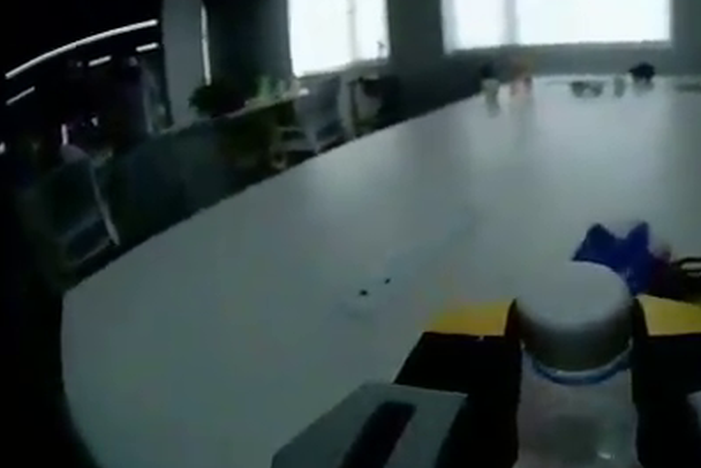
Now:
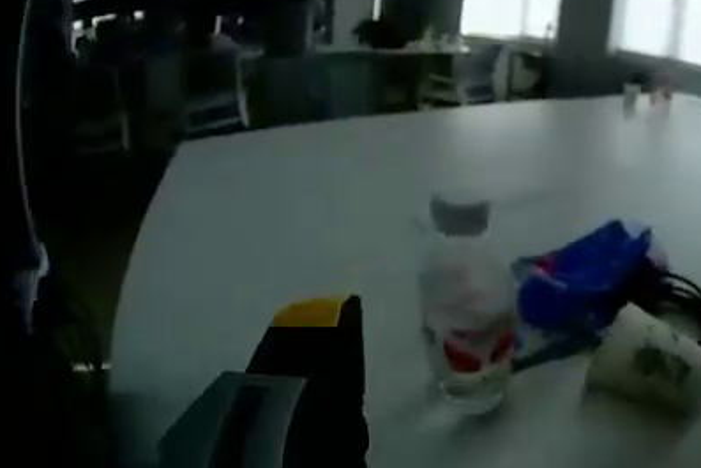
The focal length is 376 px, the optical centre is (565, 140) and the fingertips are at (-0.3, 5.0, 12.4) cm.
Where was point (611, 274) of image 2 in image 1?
[633, 285]
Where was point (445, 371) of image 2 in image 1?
out of view
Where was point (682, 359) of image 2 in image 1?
out of view
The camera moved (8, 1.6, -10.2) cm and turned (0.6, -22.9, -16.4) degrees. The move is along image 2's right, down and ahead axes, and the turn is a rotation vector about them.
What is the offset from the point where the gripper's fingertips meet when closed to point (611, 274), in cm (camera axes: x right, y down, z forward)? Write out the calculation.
In image 1: (633, 285)
Lens distortion: small
With the camera's turn undone = (633, 285) rotated by (-0.6, 22.9, 16.4) degrees = (753, 350)
Shift in x = 753 - 611 = 142 px
Pixels from centre = 753 - 565 = 188 px
Depth = (focal length * move right - pixels from centre * move ahead) / shift = (376 * 8 - 188 * (-10.2)) / 142 = (3008 - (-1917.6)) / 142 = 4925.6 / 142 = 34.7 cm
Right of the camera ≈ 4.5 cm
Down from the camera ≈ 13.0 cm
From the fingertips = (right, down, depth) - fingertips = (4.5, 13.0, 34.7) - (-0.3, 5.0, 12.4) = (4.8, 8.0, 22.3) cm
Would closing now pinch that exact spot? no
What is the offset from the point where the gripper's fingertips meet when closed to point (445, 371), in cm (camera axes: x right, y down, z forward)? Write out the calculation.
In image 1: out of view, so can't triangulate
Estimated depth ≈ 19.6 cm
Right of the camera ≈ -7.6 cm
Down from the camera ≈ 14.6 cm
From the fingertips = (right, down, depth) - fingertips = (-7.6, 14.6, 19.6) - (-0.3, 5.0, 12.4) = (-7.3, 9.6, 7.2) cm
Would closing now pinch that exact spot? no
